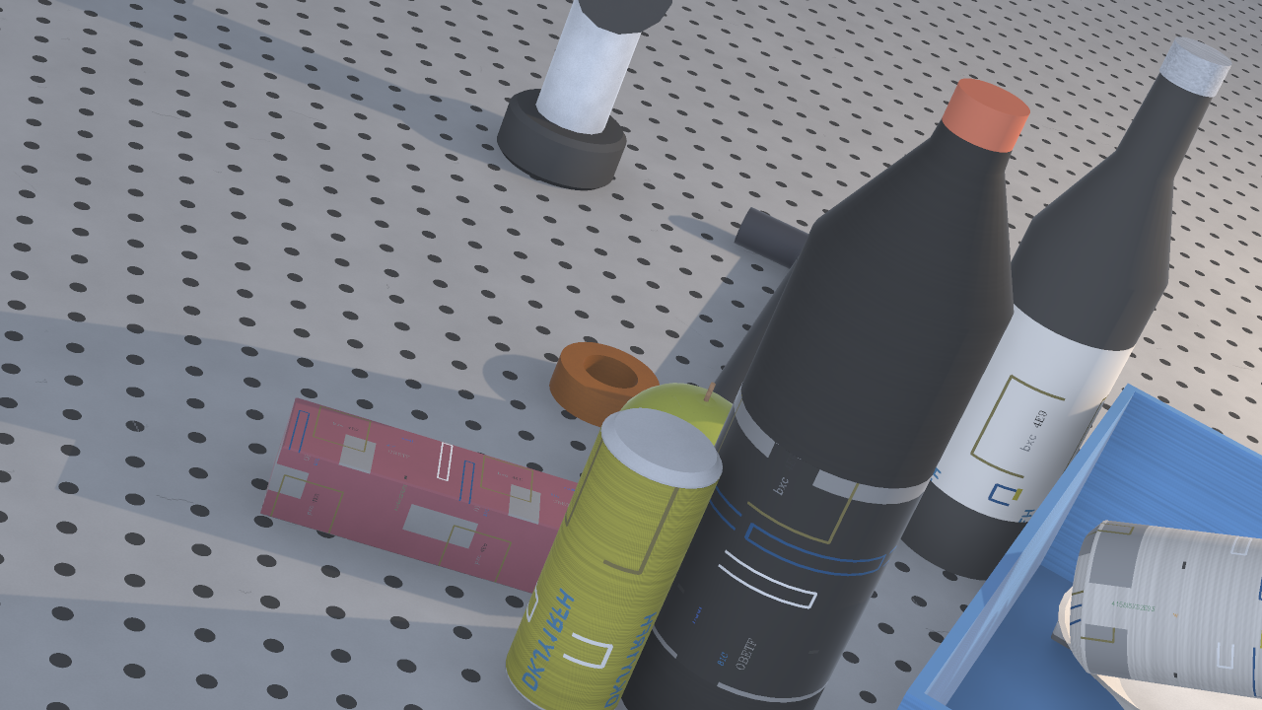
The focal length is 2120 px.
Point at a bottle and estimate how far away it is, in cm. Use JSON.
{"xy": [842, 421], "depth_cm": 84.0}
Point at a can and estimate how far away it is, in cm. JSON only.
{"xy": [612, 561], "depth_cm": 86.8}
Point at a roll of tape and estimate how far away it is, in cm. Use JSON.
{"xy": [597, 381], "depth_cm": 113.9}
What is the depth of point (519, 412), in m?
1.120
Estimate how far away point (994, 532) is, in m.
1.124
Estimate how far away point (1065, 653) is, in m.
1.101
